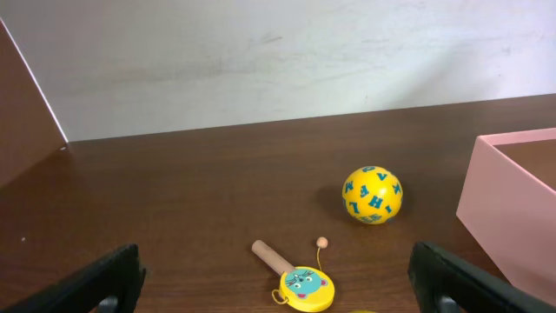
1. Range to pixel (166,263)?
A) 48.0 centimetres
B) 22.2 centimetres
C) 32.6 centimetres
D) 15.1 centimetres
C
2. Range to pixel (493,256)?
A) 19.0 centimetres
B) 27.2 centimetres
B
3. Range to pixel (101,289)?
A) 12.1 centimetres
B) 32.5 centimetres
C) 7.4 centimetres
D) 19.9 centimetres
C
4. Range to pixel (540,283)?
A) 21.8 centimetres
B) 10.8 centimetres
A
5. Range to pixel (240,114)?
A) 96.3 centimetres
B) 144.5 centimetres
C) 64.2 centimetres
C
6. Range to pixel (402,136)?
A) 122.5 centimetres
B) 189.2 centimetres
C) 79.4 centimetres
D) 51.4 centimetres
D
